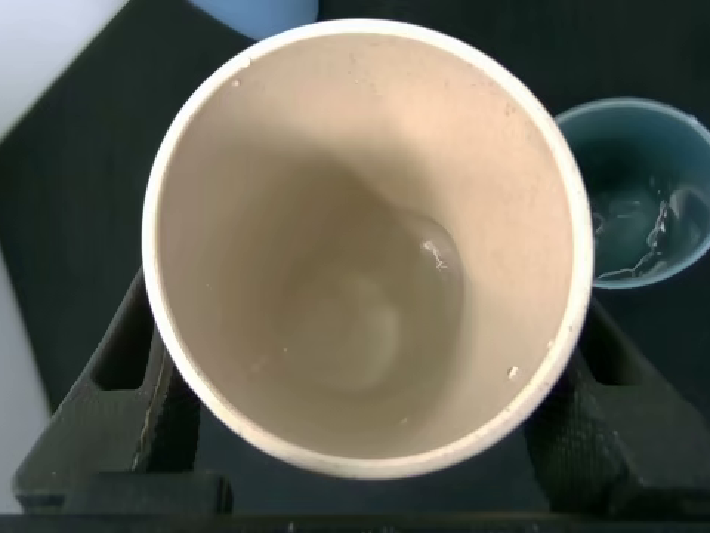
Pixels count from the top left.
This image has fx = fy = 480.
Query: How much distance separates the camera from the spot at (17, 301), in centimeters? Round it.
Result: 47 cm
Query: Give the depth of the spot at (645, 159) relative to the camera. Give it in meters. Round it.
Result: 0.22 m
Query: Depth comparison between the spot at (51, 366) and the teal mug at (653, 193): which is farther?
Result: the spot at (51, 366)
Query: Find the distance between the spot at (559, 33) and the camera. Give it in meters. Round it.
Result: 0.29 m
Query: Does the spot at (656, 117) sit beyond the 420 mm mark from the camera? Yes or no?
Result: no
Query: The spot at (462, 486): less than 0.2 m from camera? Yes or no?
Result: no
